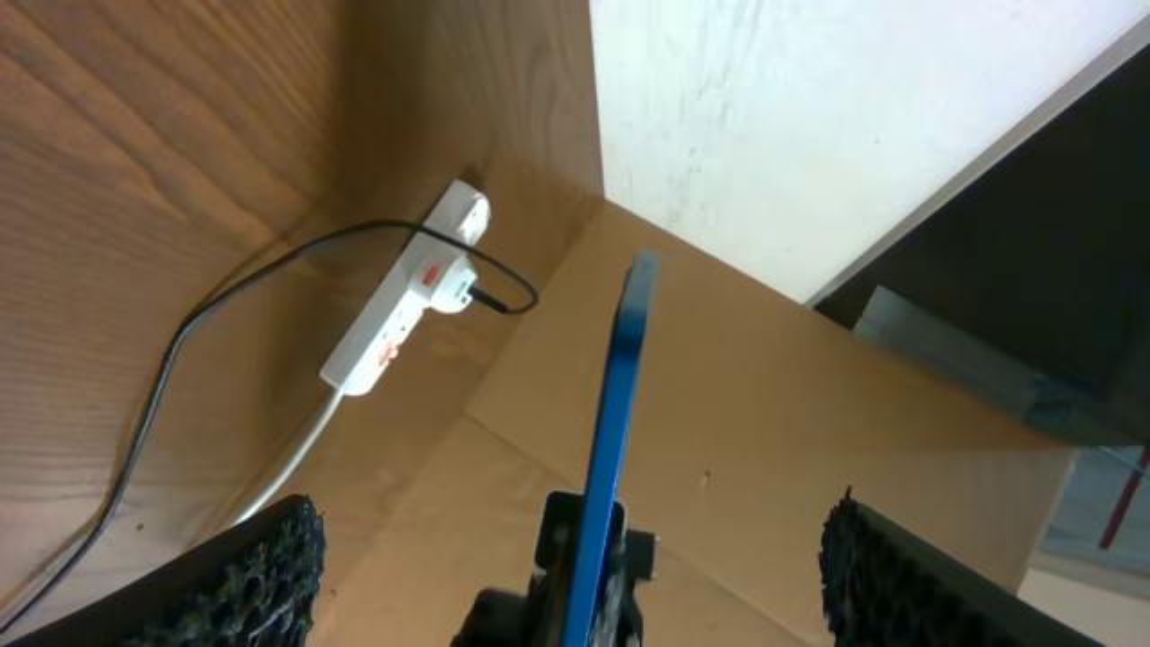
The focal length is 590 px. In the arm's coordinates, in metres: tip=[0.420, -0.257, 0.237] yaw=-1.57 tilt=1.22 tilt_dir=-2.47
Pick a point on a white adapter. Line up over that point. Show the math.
White adapter: at (428, 279)
Spot straight below the gripper: left of the picture
Error right in the picture: about 0.090 m
Error up in the picture: about -0.359 m
Picture right, in the arm's axes = (cos(yaw), sin(yaw)) = (cos(-1.57), sin(-1.57)) = (0.001, -1.000)
Picture up, in the arm's axes = (-sin(yaw), cos(yaw)) = (1.000, 0.001)
Move = error right * picture right + error up * picture up = 0.090 * (0.001, -1.000) + (-0.359) * (1.000, 0.001) = (-0.359, -0.090) m
Goal = tip + move = (0.420, -0.257) + (-0.359, -0.090) = (0.061, -0.347) m
Distance to move = sqrt((-0.359)^2 + (-0.090)^2) = 0.370 m
Lined up already (within 0.02 m)? 0.370 >= 0.02, so no
